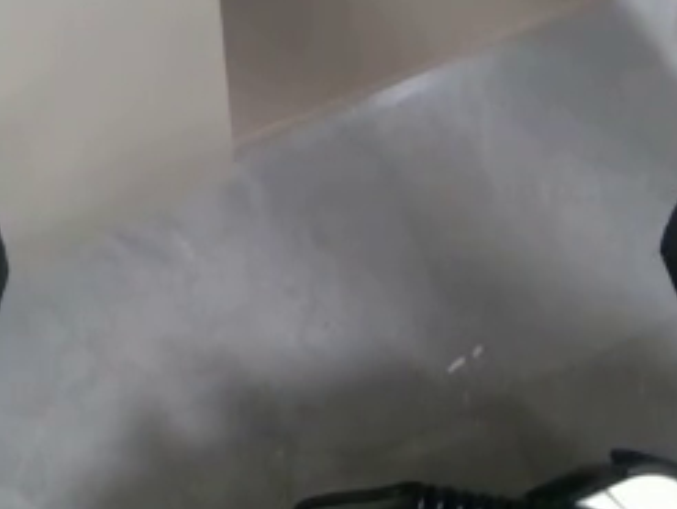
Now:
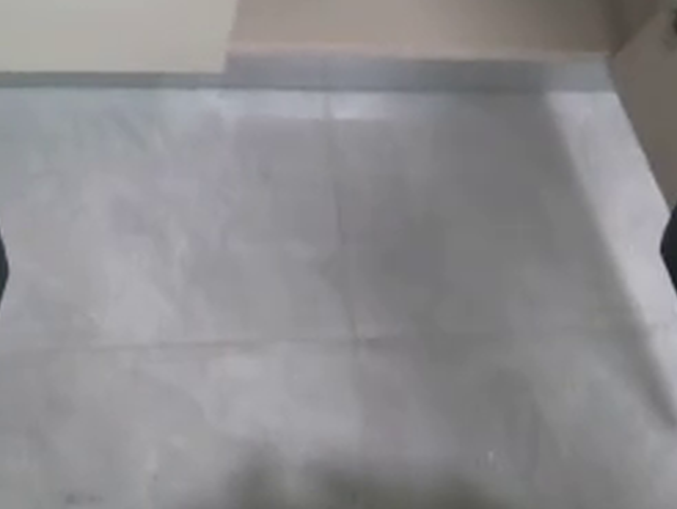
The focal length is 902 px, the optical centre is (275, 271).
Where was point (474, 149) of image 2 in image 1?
[552, 103]
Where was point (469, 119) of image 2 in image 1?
[533, 66]
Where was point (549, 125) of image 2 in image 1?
[630, 25]
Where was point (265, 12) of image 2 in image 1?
[252, 81]
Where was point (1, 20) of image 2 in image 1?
out of view
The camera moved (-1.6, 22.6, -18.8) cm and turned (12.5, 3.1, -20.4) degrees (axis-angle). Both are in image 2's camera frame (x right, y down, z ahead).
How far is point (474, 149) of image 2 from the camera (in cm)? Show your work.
In image 1: (552, 103)
Lens distortion: small
With the camera's turn undone = (552, 103) rotated by (-12.5, -3.1, 20.4) degrees = (505, 395)
Shift in y = 395 - 149 = 246 px
Pixels from centre = 395 - 271 = 124 px
Depth = (focal length * move down - pixels from centre * move ahead) / shift = (902 * 22.6 - 124 * (-18.8)) / 246 = (20385.2 - (-2331.2)) / 246 = 22716.4 / 246 = 92.3 cm
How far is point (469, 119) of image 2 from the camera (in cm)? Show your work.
In image 1: (533, 66)
Lens distortion: small
With the camera's turn undone = (533, 66) rotated by (-12.5, -3.1, 20.4) degrees = (498, 354)
Shift in y = 354 - 119 = 235 px
Pixels from centre = 354 - 271 = 83 px
Depth = (focal length * move down - pixels from centre * move ahead) / shift = (902 * 22.6 - 83 * (-18.8)) / 235 = (20385.2 - (-1560.4)) / 235 = 21945.6 / 235 = 93.4 cm
